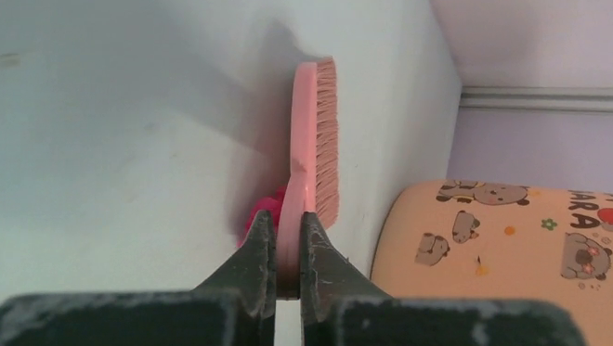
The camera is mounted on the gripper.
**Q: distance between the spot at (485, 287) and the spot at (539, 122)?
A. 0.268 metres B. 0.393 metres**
B

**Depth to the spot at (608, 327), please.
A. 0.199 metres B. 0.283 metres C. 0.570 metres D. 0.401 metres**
B

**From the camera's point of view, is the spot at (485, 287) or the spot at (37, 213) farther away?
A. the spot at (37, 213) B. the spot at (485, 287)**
B

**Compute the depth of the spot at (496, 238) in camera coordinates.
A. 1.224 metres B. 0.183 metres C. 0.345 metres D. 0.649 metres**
C

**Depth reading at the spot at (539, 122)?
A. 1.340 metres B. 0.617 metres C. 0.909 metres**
B

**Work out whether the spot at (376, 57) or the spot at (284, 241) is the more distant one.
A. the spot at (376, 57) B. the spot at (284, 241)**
A

